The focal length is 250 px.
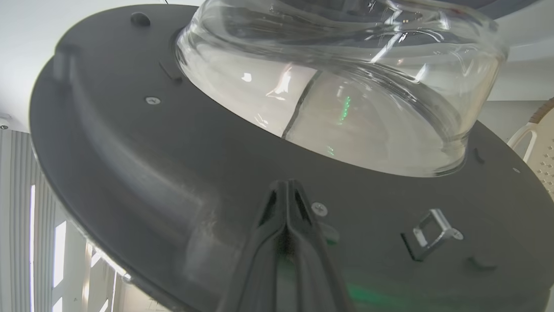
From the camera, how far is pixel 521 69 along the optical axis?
0.374 m

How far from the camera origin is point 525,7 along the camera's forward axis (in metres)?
0.264

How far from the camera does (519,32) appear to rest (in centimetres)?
30.6

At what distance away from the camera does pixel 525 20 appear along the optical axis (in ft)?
0.928

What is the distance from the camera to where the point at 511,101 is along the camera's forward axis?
23.34 inches

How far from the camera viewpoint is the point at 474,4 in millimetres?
300

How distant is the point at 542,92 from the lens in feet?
1.467

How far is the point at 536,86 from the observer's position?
42.3 centimetres

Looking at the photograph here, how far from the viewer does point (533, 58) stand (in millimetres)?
325
